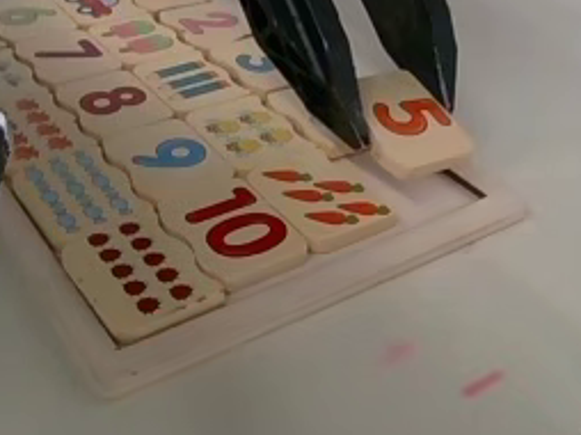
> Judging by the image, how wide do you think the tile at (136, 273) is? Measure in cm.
About 2.8cm across.
